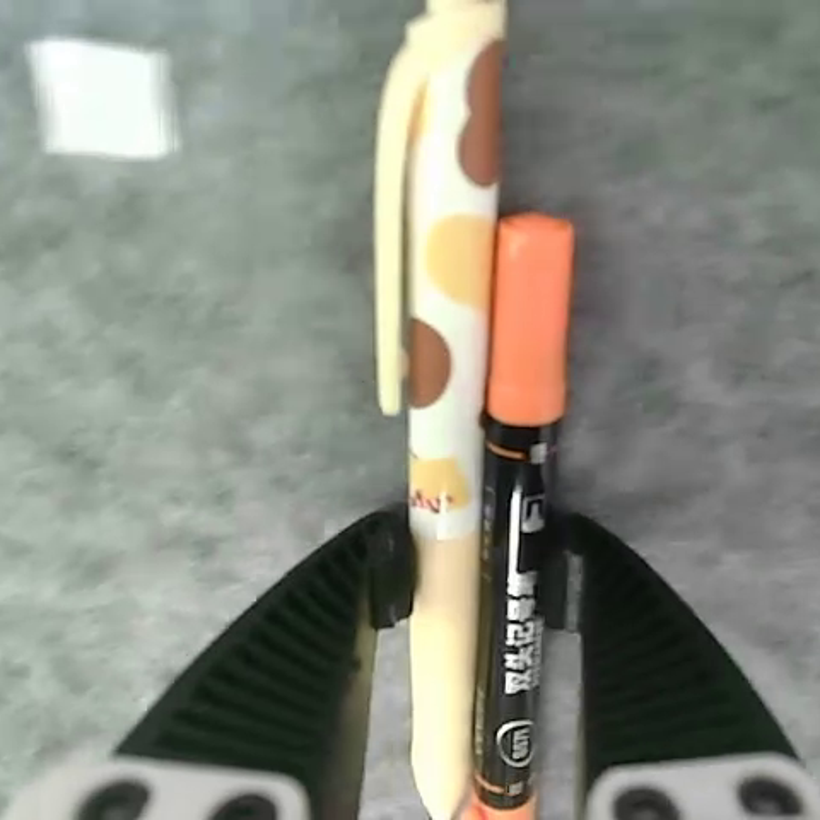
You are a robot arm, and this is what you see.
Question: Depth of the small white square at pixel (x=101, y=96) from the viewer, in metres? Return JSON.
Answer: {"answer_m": 0.127}

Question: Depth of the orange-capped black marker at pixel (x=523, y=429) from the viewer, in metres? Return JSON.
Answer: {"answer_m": 0.119}

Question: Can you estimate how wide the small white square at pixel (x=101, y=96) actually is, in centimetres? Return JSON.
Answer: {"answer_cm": 2.3}

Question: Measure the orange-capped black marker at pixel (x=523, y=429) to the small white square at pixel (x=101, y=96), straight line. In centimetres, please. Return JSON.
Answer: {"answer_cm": 8.7}

